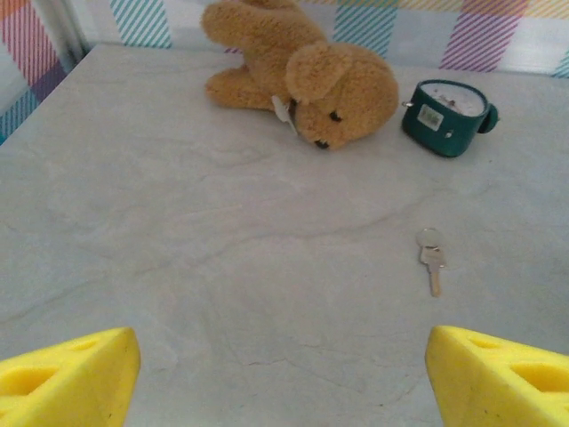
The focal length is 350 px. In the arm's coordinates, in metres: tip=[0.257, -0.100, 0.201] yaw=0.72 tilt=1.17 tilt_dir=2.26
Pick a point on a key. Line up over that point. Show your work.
Key: pixel (433, 260)
Going straight down, the gripper lands: below the picture
Error right in the picture ≈ 0.153 m
Error up in the picture ≈ 0.145 m
Picture right, in the arm's axes = (cos(yaw), sin(yaw)) = (cos(0.72), sin(0.72)) = (0.752, 0.659)
Picture up, in the arm's axes = (-sin(yaw), cos(yaw)) = (-0.659, 0.752)
Move = error right × picture right + error up × picture up = 0.153 × (0.752, 0.659) + 0.145 × (-0.659, 0.752) = (0.020, 0.210) m
Goal = tip + move = (0.257, -0.100) + (0.020, 0.210) = (0.277, 0.110) m
Length of the move = √(0.020² + 0.210²) = 0.211 m
Already lined up (within 0.02 m)? 0.211 ≥ 0.02, so no
